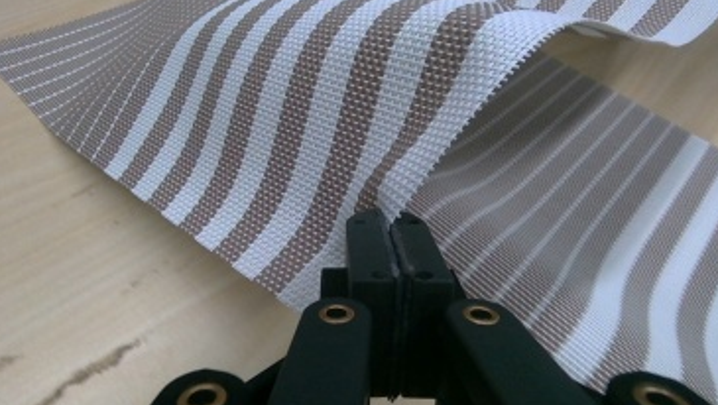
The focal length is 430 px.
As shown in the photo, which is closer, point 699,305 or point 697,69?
point 699,305

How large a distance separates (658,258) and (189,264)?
218 millimetres

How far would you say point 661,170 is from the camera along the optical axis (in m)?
0.249

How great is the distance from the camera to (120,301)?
165 millimetres

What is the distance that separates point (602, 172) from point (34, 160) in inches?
11.71

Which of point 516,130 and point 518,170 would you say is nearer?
point 518,170

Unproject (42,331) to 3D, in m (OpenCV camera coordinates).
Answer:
(-0.120, 0.049, 0.154)

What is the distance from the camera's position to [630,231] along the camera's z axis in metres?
0.217

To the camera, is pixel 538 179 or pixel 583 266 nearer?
pixel 583 266

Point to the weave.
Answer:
[372, 126]

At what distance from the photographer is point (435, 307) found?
0.079 metres

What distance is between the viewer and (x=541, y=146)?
9.74 inches

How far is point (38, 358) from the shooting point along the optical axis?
0.149 metres

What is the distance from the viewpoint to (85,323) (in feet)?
0.520

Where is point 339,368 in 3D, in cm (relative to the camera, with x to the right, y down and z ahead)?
(-0.3, 2.3, 5.8)

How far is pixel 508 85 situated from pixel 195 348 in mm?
240

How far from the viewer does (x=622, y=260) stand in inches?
8.03

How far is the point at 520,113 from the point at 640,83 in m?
0.110
